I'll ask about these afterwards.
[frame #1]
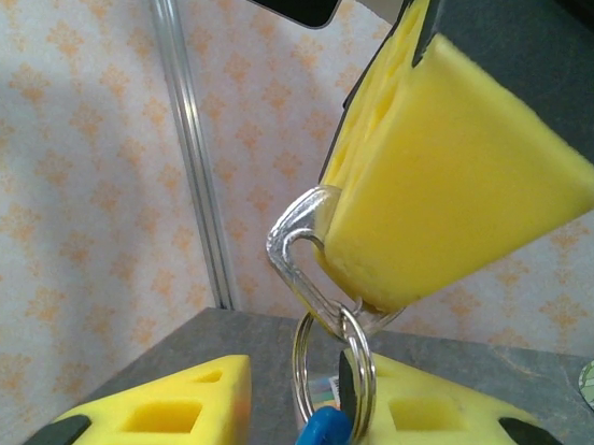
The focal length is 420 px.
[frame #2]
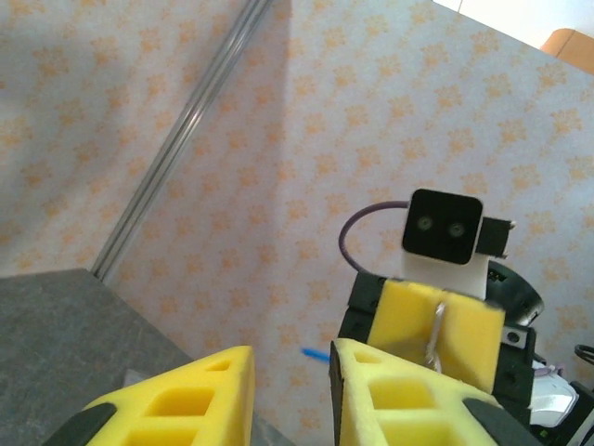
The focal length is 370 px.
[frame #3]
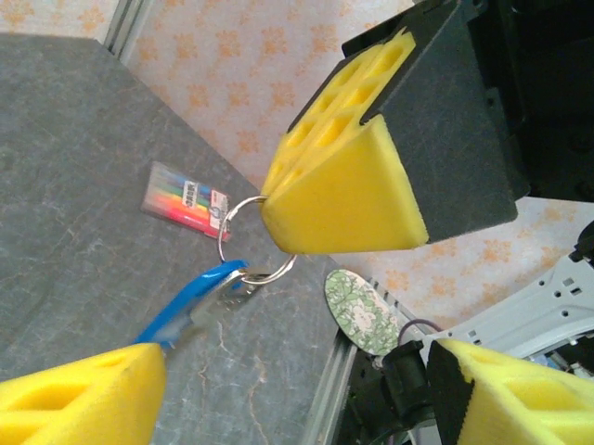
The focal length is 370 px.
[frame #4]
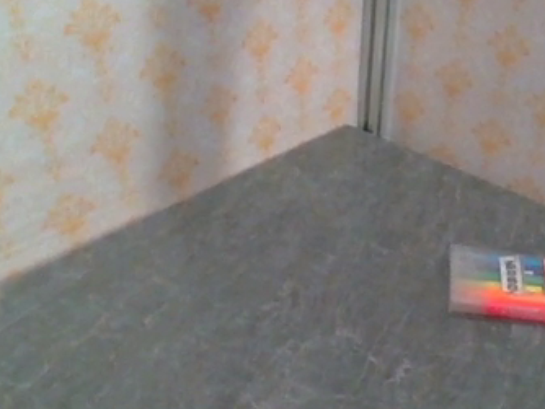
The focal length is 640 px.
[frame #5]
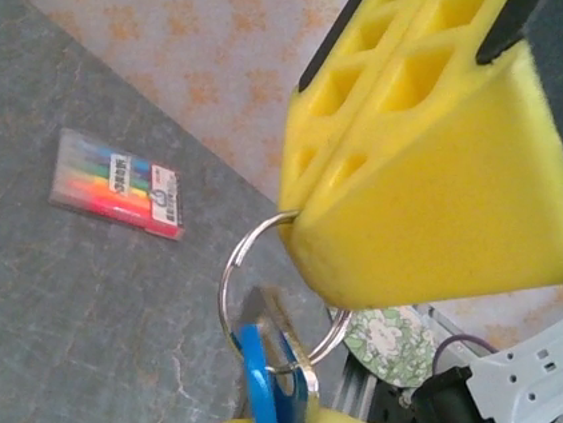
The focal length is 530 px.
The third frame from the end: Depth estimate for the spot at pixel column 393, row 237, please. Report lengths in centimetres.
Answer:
8.9 centimeters
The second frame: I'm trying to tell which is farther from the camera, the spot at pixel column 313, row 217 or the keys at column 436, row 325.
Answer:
The spot at pixel column 313, row 217
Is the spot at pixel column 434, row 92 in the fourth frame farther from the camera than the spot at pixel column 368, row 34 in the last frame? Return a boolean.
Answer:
True
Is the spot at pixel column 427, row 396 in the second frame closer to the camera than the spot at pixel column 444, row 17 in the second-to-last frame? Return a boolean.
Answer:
True
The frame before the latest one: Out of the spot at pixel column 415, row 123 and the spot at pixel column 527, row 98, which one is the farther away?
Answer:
The spot at pixel column 415, row 123
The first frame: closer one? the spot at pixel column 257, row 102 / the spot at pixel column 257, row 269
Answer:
The spot at pixel column 257, row 102
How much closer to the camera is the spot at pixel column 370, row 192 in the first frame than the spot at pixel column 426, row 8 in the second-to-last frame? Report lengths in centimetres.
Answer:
81.7 centimeters
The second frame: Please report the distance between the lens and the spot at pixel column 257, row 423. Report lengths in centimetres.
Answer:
74.9 centimeters
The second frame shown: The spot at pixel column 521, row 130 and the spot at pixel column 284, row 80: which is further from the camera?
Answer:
The spot at pixel column 284, row 80
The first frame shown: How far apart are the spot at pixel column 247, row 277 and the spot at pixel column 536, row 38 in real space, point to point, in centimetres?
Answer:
84.9 centimeters
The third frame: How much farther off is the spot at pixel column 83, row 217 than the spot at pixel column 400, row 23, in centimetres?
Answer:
33.0 centimeters
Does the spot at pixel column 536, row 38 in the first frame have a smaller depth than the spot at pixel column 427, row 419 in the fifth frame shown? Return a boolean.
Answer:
True
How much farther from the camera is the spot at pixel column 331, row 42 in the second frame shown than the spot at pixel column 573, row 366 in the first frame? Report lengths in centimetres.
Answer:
26.3 centimeters
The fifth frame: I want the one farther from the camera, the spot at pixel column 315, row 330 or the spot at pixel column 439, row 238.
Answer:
The spot at pixel column 315, row 330
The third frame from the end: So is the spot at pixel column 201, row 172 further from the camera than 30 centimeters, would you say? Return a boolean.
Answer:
True
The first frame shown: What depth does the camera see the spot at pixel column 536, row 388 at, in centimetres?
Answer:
52.9 centimeters
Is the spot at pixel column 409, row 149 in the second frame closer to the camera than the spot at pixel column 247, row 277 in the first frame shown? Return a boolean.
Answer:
True
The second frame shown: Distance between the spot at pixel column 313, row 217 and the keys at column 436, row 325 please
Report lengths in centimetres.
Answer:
69.3 centimeters
